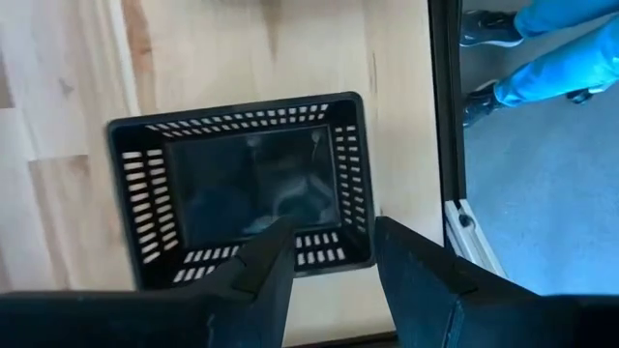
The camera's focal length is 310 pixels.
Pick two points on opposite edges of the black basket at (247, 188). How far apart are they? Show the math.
True size: about 16.1 cm
Edge pixels: (120, 207), (371, 178)
Apparent size = sqrt((371 - 120)^2 + (207 - 178)^2) = 253 px
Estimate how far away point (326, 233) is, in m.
0.252
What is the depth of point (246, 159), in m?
0.246
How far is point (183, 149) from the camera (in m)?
0.241
